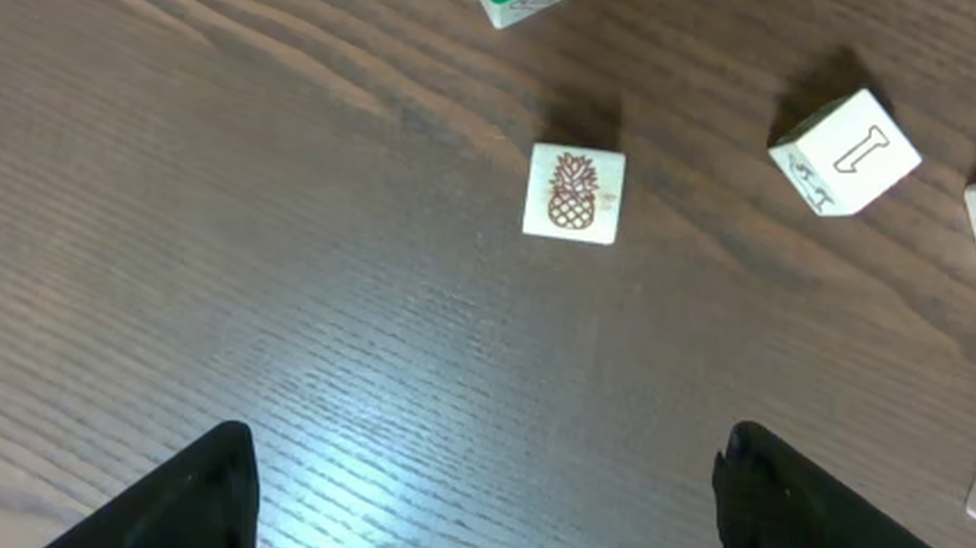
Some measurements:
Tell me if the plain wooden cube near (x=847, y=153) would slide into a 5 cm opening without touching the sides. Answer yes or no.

Yes

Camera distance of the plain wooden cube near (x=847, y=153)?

About 23.6 cm

